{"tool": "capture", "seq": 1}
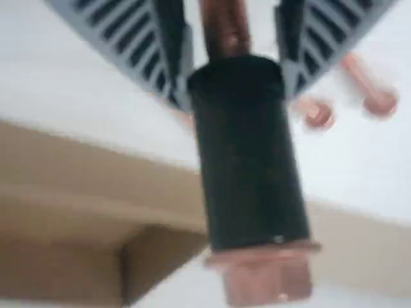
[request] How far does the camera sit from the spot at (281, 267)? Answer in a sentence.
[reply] I'd say 3.1 in.
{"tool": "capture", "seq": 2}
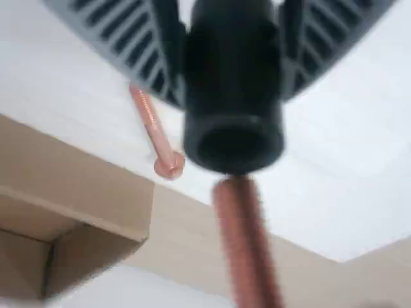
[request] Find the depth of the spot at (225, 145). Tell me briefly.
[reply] About 4.8 in.
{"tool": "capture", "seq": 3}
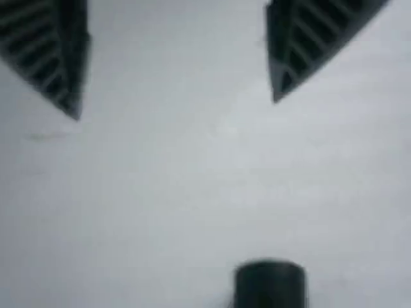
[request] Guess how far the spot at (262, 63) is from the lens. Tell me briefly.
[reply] Around 6.5 in.
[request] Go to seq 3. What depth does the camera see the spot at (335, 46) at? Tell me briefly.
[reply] Looks like 2.5 in.
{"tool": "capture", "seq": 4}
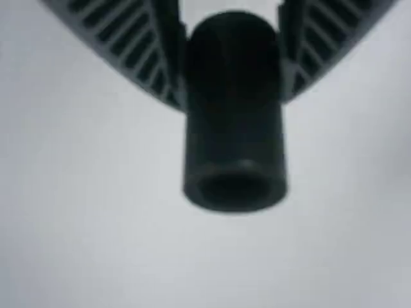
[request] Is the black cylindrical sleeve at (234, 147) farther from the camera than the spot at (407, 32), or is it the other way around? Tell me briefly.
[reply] Farther: the spot at (407, 32)
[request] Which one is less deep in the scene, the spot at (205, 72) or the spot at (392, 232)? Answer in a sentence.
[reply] That would be the spot at (205, 72).
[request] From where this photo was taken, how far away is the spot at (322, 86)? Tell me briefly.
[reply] Around 11.4 in.
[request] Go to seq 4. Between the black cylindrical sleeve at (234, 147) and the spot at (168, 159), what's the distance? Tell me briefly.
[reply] Just about 9.2 in.
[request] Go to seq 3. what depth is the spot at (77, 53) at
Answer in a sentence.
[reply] I'd estimate 3.3 in.
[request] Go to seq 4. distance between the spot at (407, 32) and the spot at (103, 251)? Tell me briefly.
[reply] Around 15.0 in.
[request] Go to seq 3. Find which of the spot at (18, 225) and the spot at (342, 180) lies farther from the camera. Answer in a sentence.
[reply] It's the spot at (18, 225).
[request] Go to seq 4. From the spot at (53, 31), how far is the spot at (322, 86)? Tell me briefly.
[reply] approx 11.8 in
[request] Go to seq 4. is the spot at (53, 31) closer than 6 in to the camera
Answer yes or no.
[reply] no
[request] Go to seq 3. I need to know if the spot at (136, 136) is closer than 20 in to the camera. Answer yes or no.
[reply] yes
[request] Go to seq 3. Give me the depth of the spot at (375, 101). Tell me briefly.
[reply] Somewhere near 6.8 in.
